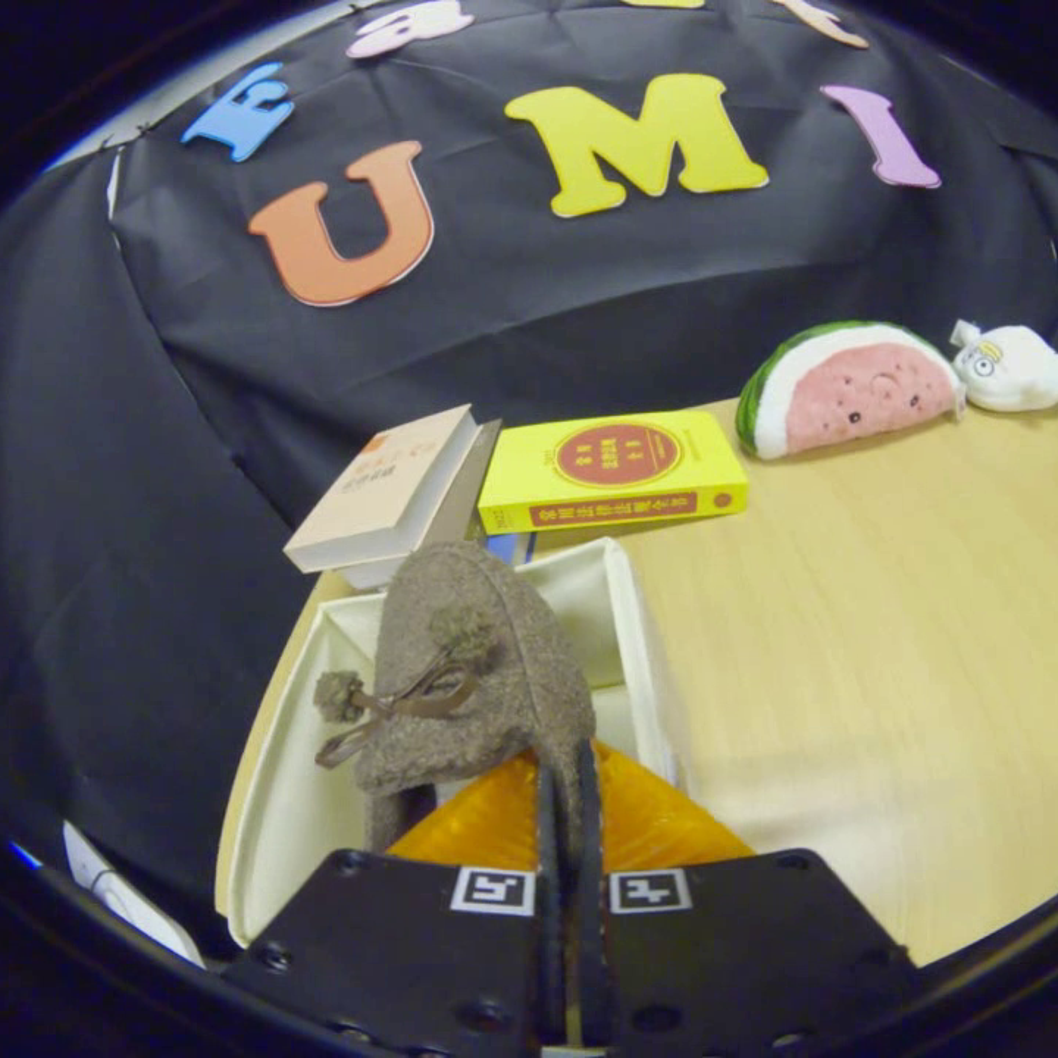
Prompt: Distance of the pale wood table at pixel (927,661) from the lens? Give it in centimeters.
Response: Approx. 25.3 cm.

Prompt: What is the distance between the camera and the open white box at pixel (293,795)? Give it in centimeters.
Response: Approx. 17.4 cm.

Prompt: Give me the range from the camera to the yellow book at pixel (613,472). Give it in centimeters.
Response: Approx. 46.6 cm.

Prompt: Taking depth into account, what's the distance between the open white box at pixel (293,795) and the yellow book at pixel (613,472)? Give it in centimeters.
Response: Approx. 41.3 cm.

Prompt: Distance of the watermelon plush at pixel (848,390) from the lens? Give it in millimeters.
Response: Approx. 430 mm.

